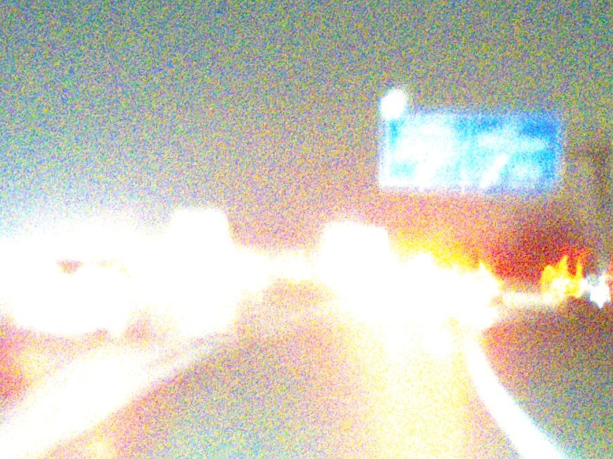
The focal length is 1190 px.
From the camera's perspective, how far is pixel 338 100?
55.3 m

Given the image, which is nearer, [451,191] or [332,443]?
[332,443]

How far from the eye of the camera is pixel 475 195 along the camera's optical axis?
54.9 metres

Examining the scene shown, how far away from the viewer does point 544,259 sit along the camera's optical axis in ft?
179

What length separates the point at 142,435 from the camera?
10.7m

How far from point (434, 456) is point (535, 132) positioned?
46.3 m

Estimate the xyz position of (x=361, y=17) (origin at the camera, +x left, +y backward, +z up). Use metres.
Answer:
(-2.51, -54.76, 9.25)

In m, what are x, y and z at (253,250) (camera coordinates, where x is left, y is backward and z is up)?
(2.42, -54.90, -0.95)

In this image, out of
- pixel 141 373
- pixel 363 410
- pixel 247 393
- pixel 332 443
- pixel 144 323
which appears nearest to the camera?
pixel 332 443

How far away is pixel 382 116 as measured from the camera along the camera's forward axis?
55.4m

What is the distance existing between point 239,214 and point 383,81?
8.92 meters

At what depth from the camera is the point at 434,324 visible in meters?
30.7

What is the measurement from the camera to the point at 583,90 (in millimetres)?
54100

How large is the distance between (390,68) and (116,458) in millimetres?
46781

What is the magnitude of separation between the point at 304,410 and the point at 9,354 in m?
9.54

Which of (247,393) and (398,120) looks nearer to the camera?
(247,393)

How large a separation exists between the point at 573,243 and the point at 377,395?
136 feet

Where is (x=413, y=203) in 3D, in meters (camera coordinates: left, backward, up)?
(-4.97, -55.13, 1.14)

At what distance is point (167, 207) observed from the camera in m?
54.9

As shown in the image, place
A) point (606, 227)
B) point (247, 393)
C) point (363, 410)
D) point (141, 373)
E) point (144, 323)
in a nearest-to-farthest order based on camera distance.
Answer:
point (363, 410)
point (247, 393)
point (141, 373)
point (144, 323)
point (606, 227)

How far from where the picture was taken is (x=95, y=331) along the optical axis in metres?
21.4

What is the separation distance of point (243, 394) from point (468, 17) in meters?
42.2
